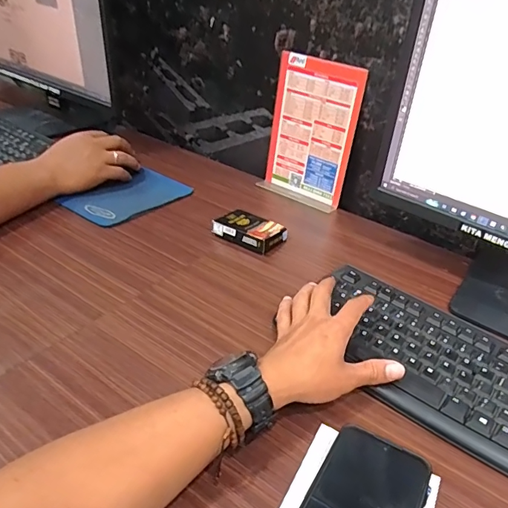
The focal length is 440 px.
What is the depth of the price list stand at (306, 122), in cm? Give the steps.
Edge pixels: (325, 59), (293, 199)
Real span ≈ 23.4 cm
Apparent span = √((325 - 293)² + (199 - 59)²) = 144 px
Distance from the camera = focal length · real span / apparent span = 440 · 23.4 / 144 = 71.5 cm
